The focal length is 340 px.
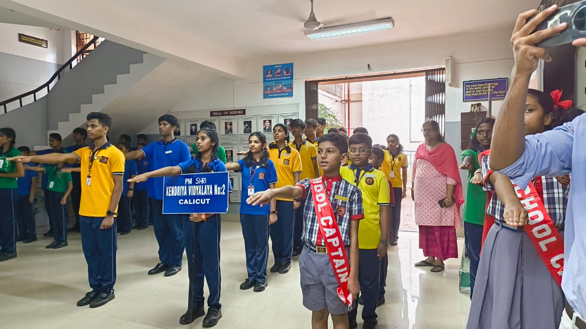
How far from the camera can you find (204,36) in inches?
213

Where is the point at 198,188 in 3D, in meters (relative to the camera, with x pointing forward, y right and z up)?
(2.43, -0.67, -0.17)

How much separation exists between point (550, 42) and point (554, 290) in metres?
1.08

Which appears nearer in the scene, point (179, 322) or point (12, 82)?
point (179, 322)

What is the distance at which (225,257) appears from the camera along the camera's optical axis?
170 inches

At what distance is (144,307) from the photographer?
2.90 m

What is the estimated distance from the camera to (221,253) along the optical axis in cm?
451

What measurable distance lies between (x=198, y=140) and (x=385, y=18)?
319 centimetres

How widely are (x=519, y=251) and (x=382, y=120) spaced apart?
1341cm

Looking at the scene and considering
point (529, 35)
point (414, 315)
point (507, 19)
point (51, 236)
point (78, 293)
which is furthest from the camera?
point (51, 236)

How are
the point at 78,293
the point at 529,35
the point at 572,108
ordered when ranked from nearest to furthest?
the point at 529,35, the point at 572,108, the point at 78,293

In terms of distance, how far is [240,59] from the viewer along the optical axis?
665cm

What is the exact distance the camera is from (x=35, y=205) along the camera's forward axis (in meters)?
6.17

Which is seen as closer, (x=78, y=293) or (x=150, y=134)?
(x=78, y=293)

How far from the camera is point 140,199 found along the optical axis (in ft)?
21.0

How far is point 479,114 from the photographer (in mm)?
5227

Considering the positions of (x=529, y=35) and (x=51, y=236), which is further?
(x=51, y=236)

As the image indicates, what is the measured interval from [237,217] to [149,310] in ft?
12.9

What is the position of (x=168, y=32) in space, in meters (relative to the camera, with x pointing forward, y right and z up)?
(5.05, -1.84, 1.95)

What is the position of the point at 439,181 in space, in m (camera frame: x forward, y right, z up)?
(3.57, 1.54, -0.18)

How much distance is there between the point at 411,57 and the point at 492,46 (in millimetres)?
1171

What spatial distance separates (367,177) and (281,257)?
75.2 inches

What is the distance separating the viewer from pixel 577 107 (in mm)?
2289
